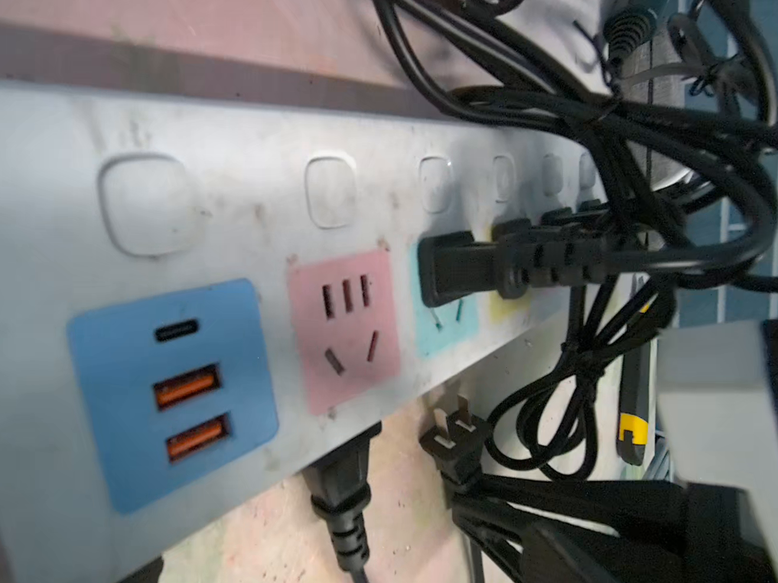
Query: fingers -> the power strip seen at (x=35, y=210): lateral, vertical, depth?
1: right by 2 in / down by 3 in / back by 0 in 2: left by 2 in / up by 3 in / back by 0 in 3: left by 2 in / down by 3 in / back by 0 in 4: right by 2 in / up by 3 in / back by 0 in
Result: 2
